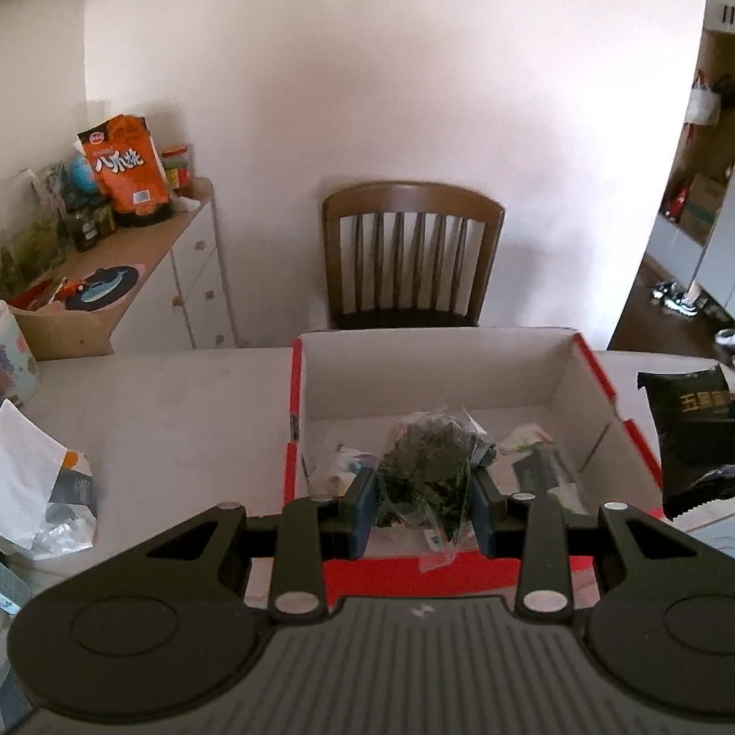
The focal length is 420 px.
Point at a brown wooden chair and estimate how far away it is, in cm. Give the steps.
Location: (412, 254)
Edge pixels: (324, 256), (495, 252)
Size in pixels = sqrt((495 - 324)^2 + (256 - 252)^2) = 171 px
True size ≈ 43.8 cm
Depth = focal length * true size / size in pixels = 420 * 43.8 / 171 = 107.6 cm
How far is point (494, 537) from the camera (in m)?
0.097
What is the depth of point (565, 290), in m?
1.279
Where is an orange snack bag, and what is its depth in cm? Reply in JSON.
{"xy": [124, 163], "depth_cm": 61.6}
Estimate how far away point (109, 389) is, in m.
0.426
